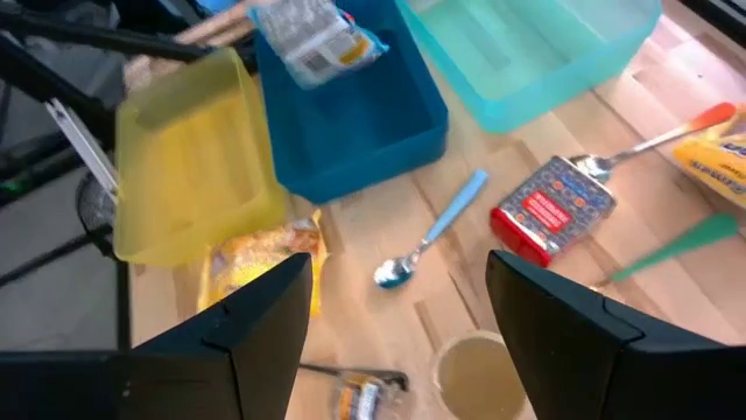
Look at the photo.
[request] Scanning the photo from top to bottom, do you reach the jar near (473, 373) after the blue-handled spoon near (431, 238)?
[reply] Yes.
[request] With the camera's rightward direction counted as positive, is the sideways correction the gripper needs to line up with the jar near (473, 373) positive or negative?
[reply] Positive.
